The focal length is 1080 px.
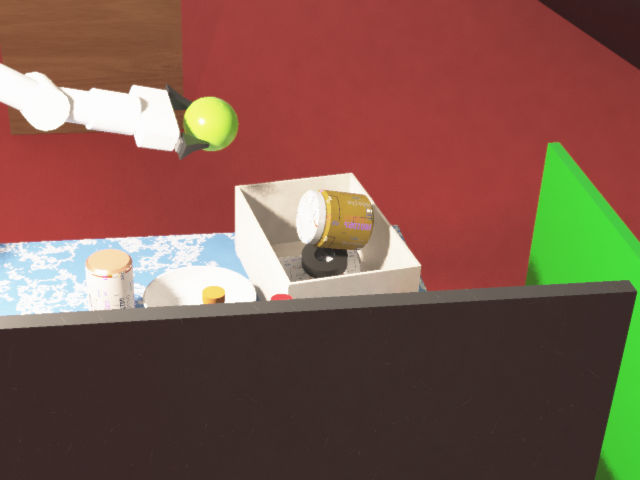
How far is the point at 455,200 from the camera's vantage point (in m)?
3.78

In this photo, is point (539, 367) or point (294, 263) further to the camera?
point (294, 263)

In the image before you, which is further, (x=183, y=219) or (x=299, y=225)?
(x=183, y=219)

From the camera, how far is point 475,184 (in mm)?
3892

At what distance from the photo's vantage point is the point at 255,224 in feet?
5.39

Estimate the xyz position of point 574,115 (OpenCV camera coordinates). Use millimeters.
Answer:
(1053, -515, 4460)

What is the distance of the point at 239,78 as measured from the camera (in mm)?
4656

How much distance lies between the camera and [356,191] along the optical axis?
5.825 feet

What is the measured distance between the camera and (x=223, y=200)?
12.181 feet

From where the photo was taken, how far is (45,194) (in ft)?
12.13

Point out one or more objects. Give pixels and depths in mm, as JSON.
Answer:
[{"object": "can", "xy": [110, 280], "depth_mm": 1511}]

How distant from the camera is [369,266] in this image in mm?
1760

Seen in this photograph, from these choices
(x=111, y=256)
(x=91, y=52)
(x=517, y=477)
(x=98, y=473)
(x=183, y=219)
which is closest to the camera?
(x=98, y=473)

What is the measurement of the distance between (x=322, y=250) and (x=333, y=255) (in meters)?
0.02

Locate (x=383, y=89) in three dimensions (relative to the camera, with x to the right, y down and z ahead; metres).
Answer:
(0.272, -0.644, 4.616)

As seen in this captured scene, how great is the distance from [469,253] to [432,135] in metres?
0.89

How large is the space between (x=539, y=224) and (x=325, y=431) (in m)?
1.01

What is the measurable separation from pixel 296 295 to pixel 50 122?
0.42 metres
